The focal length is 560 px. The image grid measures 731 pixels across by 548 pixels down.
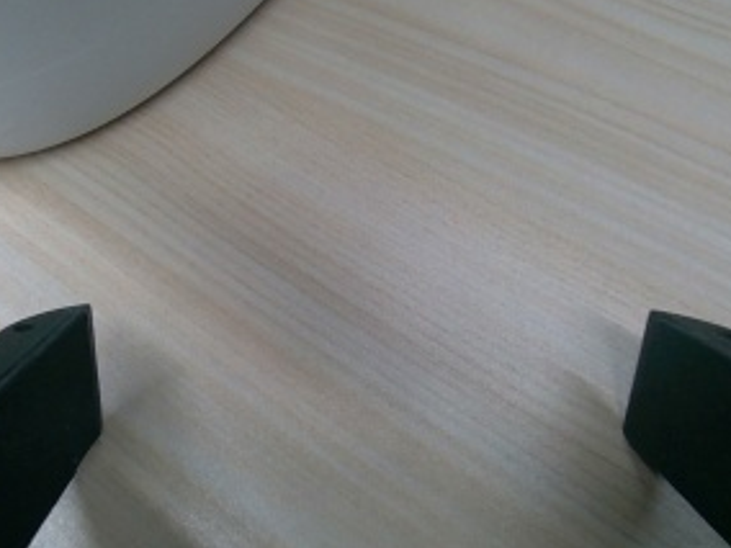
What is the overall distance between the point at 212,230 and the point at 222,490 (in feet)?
0.167

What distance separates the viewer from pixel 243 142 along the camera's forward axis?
124 millimetres

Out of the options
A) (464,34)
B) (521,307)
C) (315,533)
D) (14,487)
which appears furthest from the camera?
(464,34)

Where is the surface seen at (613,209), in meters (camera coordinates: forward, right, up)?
(0.125, 0.052, 0.014)

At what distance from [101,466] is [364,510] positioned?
44 millimetres

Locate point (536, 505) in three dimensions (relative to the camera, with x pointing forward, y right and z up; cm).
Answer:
(9.4, 2.8, -3.8)

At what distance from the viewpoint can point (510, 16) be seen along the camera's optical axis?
15.2cm

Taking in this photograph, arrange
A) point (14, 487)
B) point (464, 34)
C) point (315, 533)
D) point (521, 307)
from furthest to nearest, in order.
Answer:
point (464, 34) → point (521, 307) → point (315, 533) → point (14, 487)

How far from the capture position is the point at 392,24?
147 mm

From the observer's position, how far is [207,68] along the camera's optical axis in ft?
0.439

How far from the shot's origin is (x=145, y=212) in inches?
4.45

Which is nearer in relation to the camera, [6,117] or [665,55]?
[6,117]

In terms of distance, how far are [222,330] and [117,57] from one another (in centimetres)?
6.0

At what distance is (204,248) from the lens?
0.362 ft

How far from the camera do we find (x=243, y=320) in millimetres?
104

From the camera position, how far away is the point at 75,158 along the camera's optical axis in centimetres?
11.8

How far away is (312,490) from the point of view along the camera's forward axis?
0.091 m

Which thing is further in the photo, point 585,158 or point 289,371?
point 585,158

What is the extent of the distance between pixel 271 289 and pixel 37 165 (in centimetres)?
6.0

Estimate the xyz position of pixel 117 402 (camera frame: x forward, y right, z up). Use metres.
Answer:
(0.094, -0.044, -0.023)

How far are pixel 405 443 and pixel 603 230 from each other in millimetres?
62

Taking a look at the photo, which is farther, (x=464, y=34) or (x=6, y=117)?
(x=464, y=34)

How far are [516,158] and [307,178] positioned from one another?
4.7 centimetres
